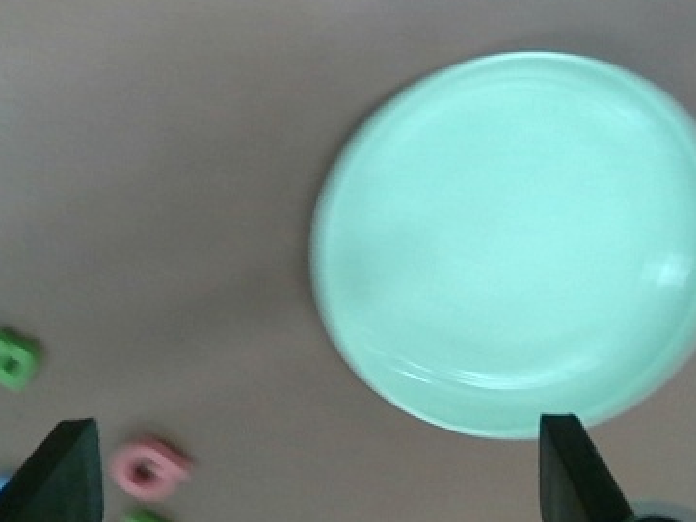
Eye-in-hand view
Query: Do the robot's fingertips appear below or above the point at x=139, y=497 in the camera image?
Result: above
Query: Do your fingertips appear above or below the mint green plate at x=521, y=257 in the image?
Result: below
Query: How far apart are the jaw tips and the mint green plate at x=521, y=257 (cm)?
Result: 24
